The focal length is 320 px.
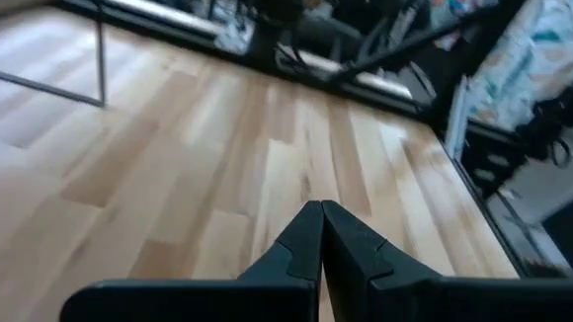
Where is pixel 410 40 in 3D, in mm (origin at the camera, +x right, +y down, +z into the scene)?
(216, -209, 548)

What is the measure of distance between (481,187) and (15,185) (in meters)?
0.792

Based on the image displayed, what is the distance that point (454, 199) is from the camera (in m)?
0.455

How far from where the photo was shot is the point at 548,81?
85.21 inches

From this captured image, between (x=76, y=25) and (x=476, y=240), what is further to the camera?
(x=76, y=25)

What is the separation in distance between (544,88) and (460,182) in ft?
7.723

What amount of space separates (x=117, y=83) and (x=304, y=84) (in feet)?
1.043

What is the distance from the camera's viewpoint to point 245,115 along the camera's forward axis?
1.520 feet

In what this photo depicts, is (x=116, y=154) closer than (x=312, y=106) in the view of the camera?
Yes

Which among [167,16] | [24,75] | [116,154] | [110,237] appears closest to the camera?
[110,237]

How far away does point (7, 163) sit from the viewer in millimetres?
284

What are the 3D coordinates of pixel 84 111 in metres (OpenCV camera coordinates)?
(-0.230, -0.057, 0.366)

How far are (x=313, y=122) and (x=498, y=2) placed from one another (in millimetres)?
353

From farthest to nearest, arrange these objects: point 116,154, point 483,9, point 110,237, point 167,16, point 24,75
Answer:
point 167,16
point 483,9
point 24,75
point 116,154
point 110,237

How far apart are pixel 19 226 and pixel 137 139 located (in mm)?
140

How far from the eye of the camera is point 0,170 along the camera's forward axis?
27.7 cm

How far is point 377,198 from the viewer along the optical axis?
1.324ft

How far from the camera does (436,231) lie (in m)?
0.385

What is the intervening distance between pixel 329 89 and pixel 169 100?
30.2 centimetres

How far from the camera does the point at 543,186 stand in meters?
2.511

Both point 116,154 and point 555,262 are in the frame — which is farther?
point 555,262

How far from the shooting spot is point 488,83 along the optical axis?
276.9 centimetres

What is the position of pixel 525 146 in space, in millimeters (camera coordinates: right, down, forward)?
(501, -30, 652)
